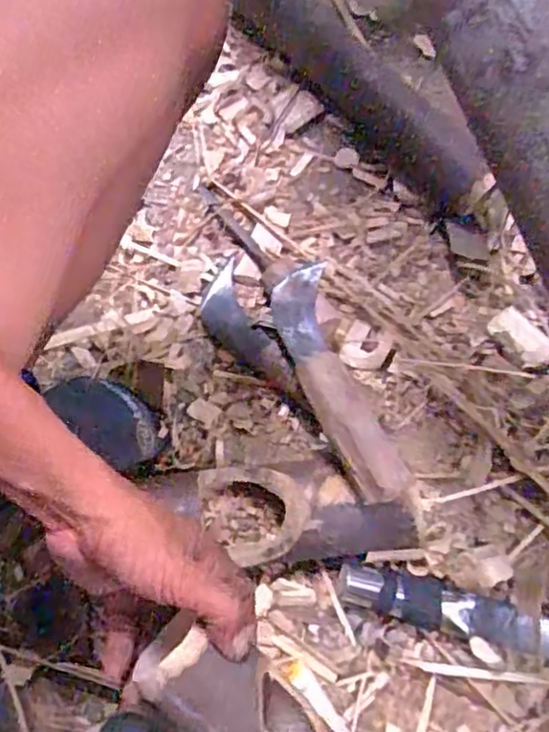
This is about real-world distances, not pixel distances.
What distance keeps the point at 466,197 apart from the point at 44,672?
57.3 centimetres

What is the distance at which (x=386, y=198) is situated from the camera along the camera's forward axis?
67.4 centimetres

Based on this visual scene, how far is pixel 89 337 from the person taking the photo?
24.00 inches

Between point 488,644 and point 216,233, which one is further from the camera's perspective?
point 216,233

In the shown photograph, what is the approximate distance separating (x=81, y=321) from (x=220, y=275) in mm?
144

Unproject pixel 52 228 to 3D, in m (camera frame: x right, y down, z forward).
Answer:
(-0.136, -0.085, 0.381)

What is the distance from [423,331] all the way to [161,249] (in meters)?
0.27

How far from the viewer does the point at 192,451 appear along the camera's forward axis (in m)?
0.58

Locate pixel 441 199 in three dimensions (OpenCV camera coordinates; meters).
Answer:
(0.165, -0.170, 0.672)

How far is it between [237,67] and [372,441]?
441mm

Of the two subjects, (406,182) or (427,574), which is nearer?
(427,574)

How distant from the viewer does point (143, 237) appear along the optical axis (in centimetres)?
64.6

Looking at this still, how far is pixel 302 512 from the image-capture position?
21.22 inches

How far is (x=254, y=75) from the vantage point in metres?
0.70

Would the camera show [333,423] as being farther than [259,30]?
No

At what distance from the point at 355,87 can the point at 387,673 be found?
55.2 cm

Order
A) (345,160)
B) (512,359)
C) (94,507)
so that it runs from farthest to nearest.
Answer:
(345,160) > (512,359) > (94,507)

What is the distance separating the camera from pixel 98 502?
358mm

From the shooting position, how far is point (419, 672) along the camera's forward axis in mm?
571

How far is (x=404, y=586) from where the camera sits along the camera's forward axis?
56.4cm

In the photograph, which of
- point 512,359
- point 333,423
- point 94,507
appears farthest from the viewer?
point 512,359

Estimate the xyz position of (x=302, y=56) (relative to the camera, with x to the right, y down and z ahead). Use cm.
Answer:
(2.9, -33.3, 68.9)

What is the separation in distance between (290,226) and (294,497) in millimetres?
272
